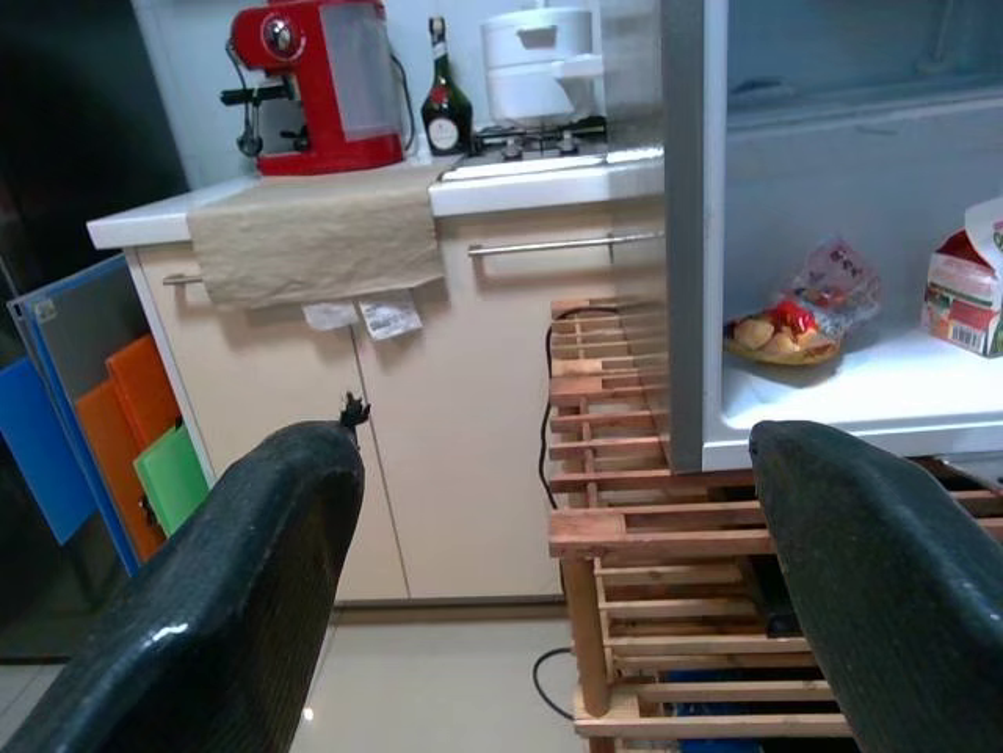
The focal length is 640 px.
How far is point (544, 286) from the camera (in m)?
0.846
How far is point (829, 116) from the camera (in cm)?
46.0
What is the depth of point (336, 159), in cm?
109.9
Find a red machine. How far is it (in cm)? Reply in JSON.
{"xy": [314, 88], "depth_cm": 105.4}
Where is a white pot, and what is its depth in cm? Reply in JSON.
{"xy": [541, 55], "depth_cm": 98.0}
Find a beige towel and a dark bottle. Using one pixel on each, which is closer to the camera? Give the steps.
Beige towel: at (314, 236), depth ≈ 81.1 cm
Dark bottle: at (445, 110), depth ≈ 115.4 cm
Depths: 81.1 < 115.4
Closer: beige towel
